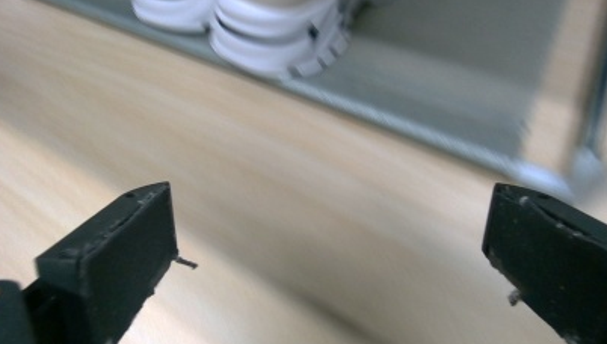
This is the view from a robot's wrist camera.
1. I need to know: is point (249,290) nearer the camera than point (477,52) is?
Yes
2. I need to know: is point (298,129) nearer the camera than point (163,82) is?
Yes
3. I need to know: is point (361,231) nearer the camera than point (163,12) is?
Yes
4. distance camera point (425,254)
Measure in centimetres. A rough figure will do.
Roughly 16cm
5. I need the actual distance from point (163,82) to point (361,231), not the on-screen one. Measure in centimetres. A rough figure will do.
Roughly 17cm
